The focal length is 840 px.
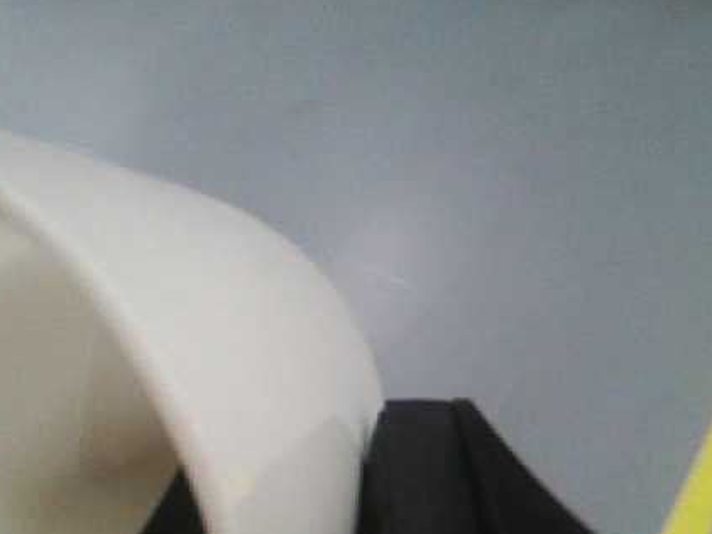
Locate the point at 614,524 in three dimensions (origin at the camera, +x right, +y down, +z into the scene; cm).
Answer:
(35.1, 35.2, 116.8)

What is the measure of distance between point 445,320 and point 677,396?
1.238 feet

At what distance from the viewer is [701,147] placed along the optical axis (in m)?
1.72

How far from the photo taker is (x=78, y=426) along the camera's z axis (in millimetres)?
181

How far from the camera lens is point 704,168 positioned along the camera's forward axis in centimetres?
167.8

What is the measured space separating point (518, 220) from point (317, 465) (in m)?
1.52

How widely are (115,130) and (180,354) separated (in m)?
1.89

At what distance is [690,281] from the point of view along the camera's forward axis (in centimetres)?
146.8

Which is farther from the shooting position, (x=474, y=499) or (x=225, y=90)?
(x=225, y=90)

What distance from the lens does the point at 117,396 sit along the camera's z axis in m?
0.18

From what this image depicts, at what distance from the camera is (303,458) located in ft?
0.34

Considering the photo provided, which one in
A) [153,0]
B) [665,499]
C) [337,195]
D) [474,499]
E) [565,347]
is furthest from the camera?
[153,0]

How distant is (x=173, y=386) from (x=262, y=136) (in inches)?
69.88

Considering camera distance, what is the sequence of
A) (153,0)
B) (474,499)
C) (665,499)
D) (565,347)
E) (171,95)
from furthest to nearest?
(153,0), (171,95), (565,347), (665,499), (474,499)

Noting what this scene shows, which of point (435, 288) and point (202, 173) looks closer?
point (435, 288)

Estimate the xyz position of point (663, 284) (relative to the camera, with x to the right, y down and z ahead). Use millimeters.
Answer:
(530, 30, 1464)

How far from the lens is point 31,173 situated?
0.10 m

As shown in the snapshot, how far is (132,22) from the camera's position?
7.328 feet

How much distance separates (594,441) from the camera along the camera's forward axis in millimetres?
1256

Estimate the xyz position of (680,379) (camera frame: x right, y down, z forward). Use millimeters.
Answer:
(505, 175, 1328)

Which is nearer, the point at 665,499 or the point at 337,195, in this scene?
the point at 665,499

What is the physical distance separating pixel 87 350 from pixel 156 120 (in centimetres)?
179.9

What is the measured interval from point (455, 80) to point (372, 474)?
6.241 feet
